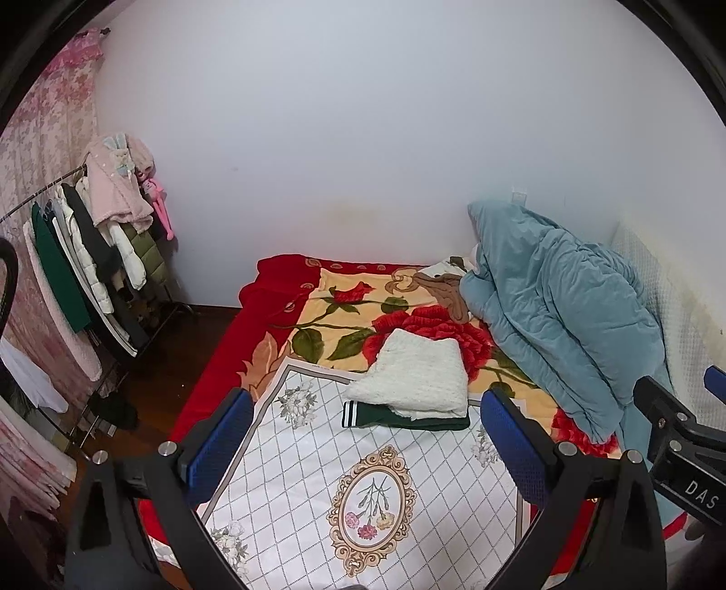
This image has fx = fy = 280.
Query: For this photo, is pixel (171, 316) or pixel (458, 163) closer to the camera?
Result: pixel (458, 163)
Query: Camera-to-white quilted cloth at (409, 490) range? (in inches) Digits only.
Result: 24
Query: Checking: how far is pixel (325, 402) from my camera right now? (in inches) Digits only.
Result: 33
Query: Does this frame include the blue duvet? (Y/N)
Result: Y
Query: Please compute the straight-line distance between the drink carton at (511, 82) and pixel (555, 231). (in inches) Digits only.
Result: drink carton not found
Query: What's the depth of the red floral blanket at (345, 318) in this frame? (in inches) Digits only.
Result: 45
Query: please estimate depth for the folded green garment
(in inches) Digits only.
Result: 29
